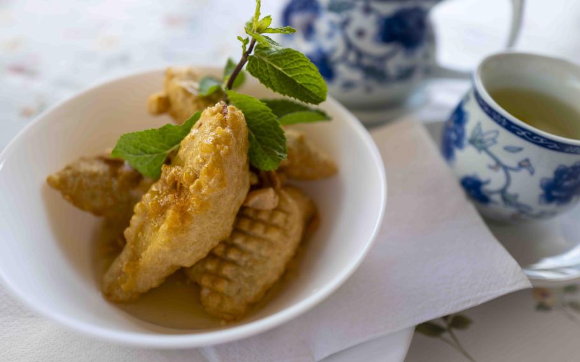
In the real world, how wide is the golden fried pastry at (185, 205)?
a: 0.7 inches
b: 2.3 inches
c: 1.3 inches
c: 1.3 inches
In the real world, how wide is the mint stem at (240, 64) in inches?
0.1 inches.
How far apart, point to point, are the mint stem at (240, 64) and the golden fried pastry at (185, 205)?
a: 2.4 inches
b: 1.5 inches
a: 2.4 inches
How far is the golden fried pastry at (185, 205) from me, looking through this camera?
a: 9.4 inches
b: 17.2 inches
a: 9.4 inches
